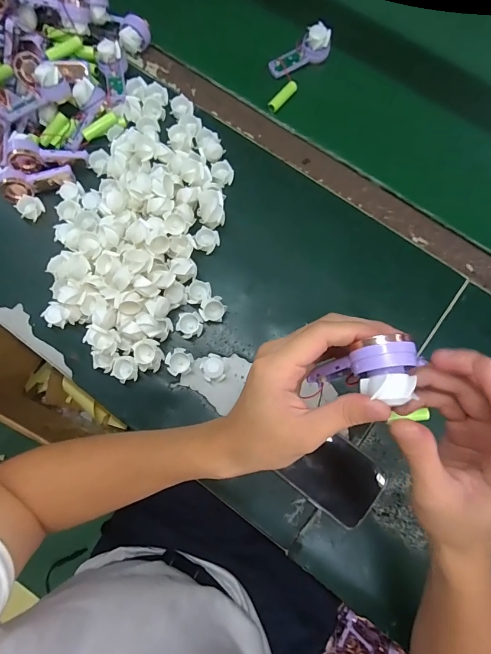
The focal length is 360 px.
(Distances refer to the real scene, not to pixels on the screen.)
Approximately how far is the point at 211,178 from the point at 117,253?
15.4cm

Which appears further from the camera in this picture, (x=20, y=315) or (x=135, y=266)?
(x=20, y=315)

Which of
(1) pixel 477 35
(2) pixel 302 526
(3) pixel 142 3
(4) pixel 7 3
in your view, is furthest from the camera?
(1) pixel 477 35

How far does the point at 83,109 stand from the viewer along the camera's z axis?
0.492 m

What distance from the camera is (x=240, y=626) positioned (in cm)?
40.1

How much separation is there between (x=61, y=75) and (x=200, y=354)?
388 millimetres

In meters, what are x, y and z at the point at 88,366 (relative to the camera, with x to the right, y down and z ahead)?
(-0.190, 0.049, 0.440)

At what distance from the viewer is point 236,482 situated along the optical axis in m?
0.427

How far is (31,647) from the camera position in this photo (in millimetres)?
216

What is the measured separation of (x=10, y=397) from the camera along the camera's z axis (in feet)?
3.101

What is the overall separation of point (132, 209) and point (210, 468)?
1.082 ft

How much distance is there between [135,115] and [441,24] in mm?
842

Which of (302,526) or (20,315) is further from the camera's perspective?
(20,315)

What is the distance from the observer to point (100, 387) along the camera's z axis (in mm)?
434

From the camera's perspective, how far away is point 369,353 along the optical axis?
219mm

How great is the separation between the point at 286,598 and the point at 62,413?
79.8 cm

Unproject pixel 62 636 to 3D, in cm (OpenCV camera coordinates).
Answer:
(-12.2, 20.8, 23.6)

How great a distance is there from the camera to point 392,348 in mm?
215

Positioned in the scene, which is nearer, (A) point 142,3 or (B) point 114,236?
(B) point 114,236

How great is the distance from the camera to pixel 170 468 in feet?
0.988

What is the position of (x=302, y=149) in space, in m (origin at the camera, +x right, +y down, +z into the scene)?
(0.079, -0.243, 0.512)

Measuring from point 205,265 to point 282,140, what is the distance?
0.687ft

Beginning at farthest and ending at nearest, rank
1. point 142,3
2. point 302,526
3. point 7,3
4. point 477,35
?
point 477,35
point 142,3
point 7,3
point 302,526
